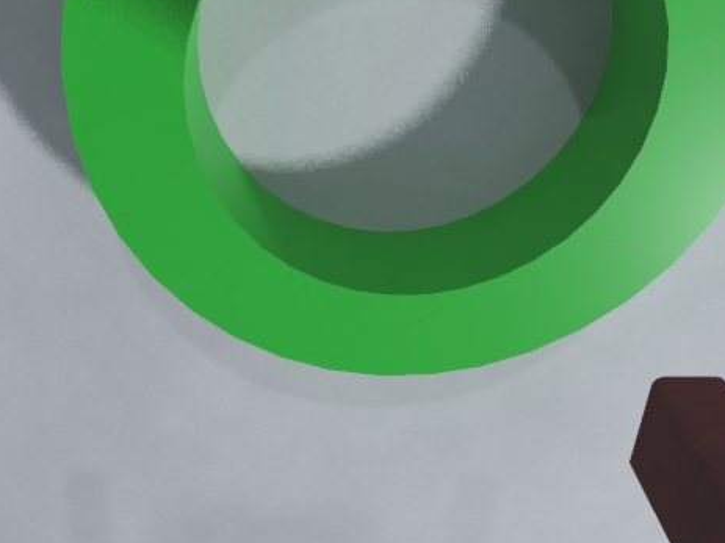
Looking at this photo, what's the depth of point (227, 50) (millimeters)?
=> I'd say 145 mm.
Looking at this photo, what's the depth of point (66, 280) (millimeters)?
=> I'd say 168 mm.
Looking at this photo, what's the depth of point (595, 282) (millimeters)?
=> I'd say 150 mm.
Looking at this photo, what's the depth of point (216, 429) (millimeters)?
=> I'd say 194 mm.
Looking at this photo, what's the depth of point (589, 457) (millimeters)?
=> I'd say 208 mm.
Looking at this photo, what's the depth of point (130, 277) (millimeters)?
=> I'd say 169 mm.
